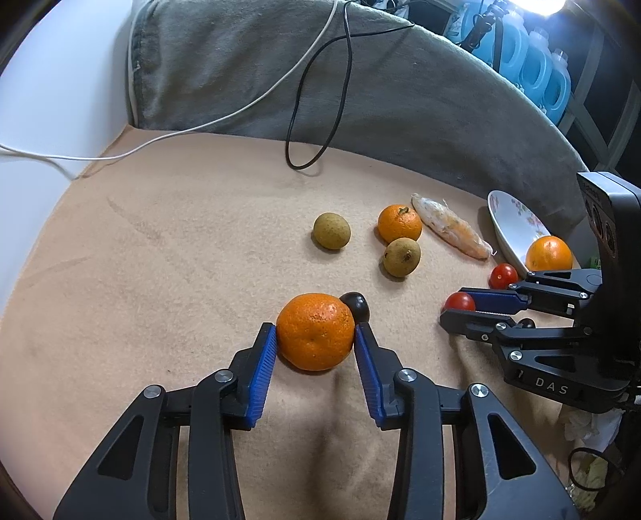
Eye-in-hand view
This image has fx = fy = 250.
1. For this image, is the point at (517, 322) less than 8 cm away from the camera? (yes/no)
No.
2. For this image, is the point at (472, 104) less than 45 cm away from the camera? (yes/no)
Yes.
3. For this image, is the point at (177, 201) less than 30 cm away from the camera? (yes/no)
Yes.
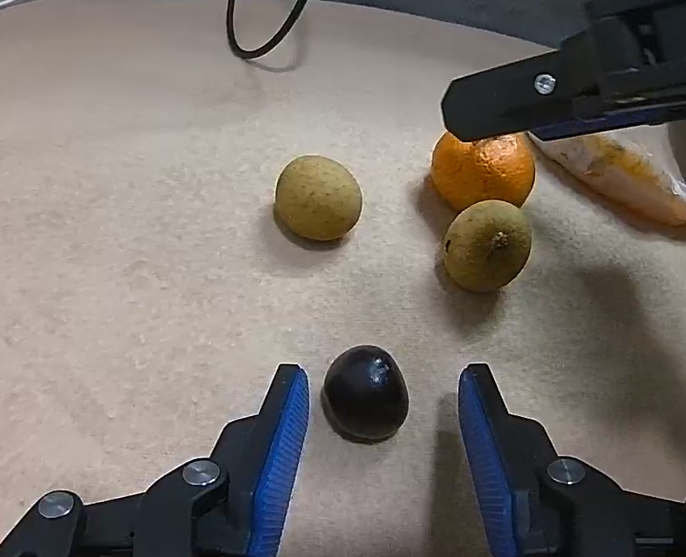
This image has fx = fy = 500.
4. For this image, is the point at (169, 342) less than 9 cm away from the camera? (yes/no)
No.
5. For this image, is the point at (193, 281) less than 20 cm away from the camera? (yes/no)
Yes.
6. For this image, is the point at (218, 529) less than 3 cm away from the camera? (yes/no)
No.
